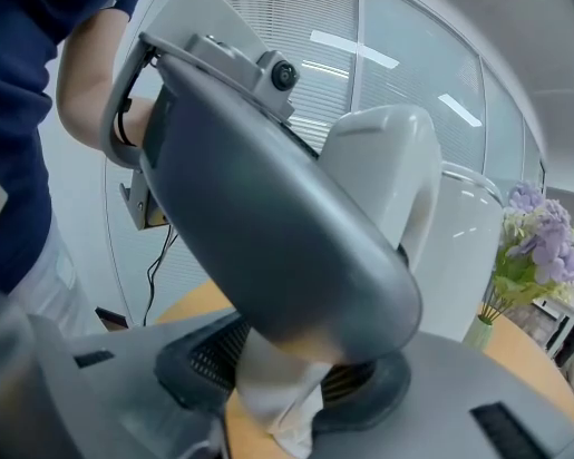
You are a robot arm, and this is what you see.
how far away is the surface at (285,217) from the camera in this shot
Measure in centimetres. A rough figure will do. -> It's 4 cm away.
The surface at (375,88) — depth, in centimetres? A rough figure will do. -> It's 54 cm away.
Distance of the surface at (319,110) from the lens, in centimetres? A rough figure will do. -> I'd say 56 cm.
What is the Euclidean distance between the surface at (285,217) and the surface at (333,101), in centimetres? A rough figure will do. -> Roughly 75 cm.
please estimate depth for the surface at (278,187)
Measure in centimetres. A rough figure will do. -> I'd estimate 4 cm.
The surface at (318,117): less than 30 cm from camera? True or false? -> False.
